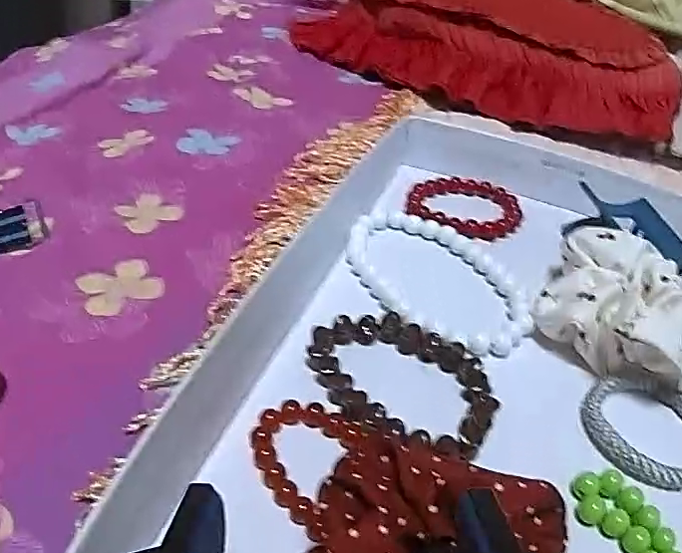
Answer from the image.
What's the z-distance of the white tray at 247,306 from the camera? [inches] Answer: 8.1
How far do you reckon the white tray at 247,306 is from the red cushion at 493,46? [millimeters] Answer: 358
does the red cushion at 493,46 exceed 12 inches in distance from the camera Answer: Yes.
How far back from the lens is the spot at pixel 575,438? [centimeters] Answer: 20.6
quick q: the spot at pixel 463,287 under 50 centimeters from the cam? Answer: Yes.
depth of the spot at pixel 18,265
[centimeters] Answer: 27.3
